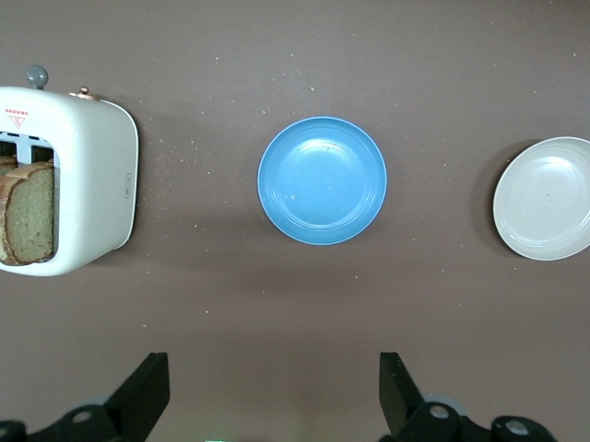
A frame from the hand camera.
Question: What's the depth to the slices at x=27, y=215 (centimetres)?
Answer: 37.9

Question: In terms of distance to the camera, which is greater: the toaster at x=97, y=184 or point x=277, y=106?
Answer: point x=277, y=106

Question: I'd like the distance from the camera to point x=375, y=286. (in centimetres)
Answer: 61.6

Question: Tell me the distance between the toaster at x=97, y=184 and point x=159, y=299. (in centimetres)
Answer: 24.8

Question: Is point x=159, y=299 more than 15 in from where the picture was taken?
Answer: yes

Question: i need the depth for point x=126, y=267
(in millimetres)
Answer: 603

